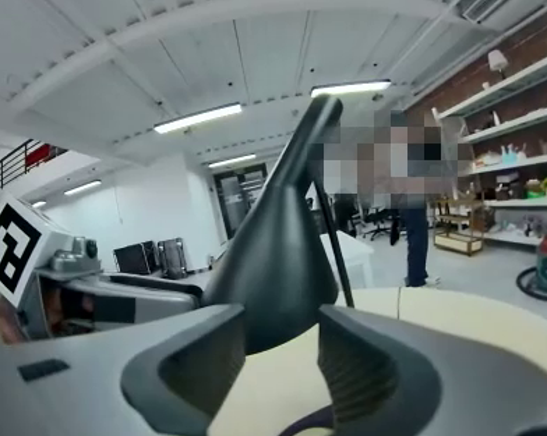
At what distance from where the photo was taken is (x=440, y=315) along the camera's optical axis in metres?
0.456

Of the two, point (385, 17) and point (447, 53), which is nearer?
point (385, 17)

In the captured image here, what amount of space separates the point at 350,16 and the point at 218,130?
3032 mm

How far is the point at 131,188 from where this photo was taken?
4281mm

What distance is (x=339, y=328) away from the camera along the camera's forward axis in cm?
8.0

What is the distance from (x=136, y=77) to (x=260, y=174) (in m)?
3.484

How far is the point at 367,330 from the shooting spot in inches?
2.93

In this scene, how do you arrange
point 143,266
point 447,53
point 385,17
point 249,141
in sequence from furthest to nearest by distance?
point 249,141
point 143,266
point 447,53
point 385,17

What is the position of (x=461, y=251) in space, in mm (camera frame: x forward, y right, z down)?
(2068, 2317, 455)

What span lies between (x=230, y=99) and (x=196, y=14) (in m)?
1.738

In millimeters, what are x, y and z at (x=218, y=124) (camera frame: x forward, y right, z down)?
(3620, -1035, -1721)

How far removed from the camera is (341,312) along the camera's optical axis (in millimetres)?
85

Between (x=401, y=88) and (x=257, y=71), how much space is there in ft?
9.399

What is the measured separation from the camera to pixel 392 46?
2050 millimetres

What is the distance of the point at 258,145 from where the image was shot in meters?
4.923

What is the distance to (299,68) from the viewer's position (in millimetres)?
2426

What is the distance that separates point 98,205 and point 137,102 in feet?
10.688

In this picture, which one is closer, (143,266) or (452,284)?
(452,284)

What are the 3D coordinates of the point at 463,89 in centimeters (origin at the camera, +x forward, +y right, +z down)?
(212.6, 285.0, -188.5)

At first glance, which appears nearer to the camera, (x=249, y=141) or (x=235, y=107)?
(x=235, y=107)

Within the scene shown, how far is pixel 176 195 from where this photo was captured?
4403mm

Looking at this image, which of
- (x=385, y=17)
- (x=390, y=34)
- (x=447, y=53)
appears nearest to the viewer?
(x=385, y=17)

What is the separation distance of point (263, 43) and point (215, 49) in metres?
0.516
